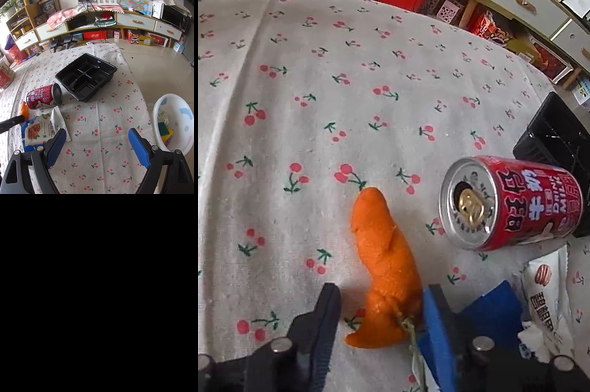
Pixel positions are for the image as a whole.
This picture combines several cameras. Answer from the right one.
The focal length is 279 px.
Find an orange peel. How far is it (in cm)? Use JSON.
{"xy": [388, 273], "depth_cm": 11.6}
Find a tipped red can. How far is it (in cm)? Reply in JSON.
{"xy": [510, 211], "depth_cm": 11.8}
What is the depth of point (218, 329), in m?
0.096
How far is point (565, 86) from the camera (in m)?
1.186
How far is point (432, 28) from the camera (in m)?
0.238
